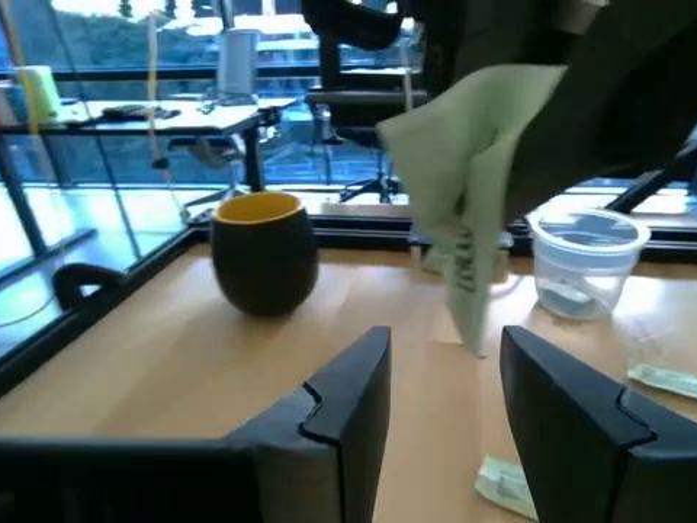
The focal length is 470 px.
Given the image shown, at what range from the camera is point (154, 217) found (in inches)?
123.31

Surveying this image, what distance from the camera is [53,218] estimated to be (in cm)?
320.9

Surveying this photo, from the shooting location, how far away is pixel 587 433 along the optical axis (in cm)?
6.3

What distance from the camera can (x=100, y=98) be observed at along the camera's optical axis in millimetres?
3337

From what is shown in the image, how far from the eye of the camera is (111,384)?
1.335 ft

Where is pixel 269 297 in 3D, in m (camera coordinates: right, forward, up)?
(-0.074, 0.458, -0.034)

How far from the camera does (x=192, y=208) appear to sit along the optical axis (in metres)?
3.170

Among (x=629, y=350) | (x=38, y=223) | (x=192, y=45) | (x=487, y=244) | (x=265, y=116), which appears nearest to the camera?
(x=487, y=244)

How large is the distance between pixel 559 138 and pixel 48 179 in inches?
163.14

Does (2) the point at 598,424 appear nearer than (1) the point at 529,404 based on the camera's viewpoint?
Yes

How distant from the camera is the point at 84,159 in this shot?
11.494ft

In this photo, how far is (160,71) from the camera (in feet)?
10.574

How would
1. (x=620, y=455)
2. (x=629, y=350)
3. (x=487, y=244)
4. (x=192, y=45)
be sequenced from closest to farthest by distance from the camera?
(x=620, y=455) < (x=487, y=244) < (x=629, y=350) < (x=192, y=45)

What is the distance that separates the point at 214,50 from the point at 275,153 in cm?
77.1

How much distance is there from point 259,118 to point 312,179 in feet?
3.584

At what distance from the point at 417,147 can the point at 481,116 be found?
1.3 centimetres

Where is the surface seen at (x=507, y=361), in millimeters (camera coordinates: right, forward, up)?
(34, 99, -22)

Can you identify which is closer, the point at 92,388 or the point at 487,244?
the point at 487,244

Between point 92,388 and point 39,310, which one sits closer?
point 92,388

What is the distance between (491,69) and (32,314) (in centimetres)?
261.0

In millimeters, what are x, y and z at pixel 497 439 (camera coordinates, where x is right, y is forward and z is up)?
(105, 320, -125)

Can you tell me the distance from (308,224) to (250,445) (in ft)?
1.429

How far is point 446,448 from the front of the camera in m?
0.317
